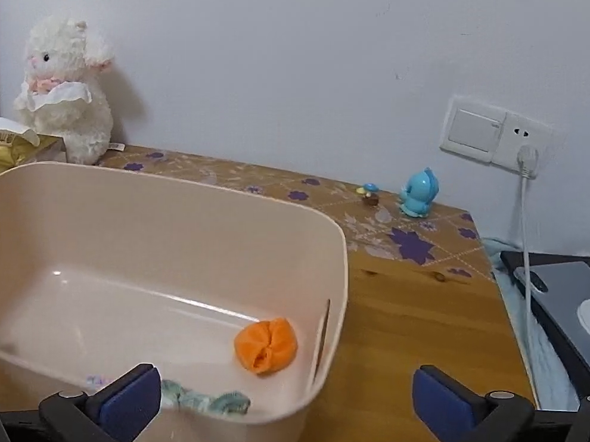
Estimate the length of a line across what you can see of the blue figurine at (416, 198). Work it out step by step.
Real span ≈ 7.4 cm
Endpoints: (408, 216), (430, 169)
Span in the image = √((430 - 408)² + (216 - 169)²) = 52 px
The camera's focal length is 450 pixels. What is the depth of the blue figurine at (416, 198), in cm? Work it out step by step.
Depth = focal length · real span / span in the image = 450 · 7.4 / 52 = 64.0 cm
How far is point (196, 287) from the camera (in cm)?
39.3
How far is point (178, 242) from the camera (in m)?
0.37
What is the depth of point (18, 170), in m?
0.33
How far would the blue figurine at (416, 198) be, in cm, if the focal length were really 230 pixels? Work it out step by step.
Depth = focal length · real span / span in the image = 230 · 7.4 / 52 = 32.7 cm
